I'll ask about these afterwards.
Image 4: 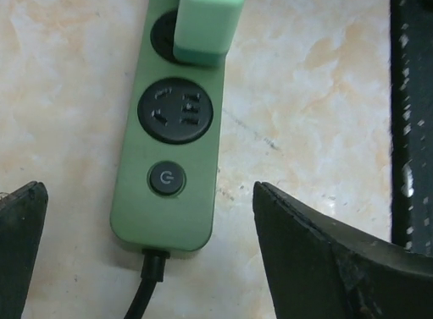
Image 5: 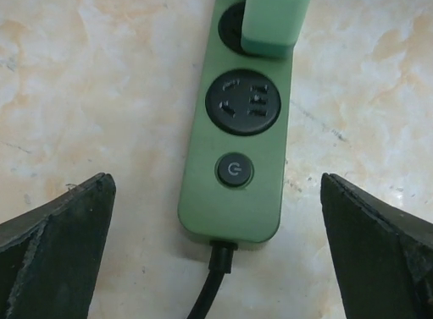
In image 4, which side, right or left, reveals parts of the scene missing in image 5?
right
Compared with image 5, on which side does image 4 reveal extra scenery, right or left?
right
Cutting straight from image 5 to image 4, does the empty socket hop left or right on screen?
left
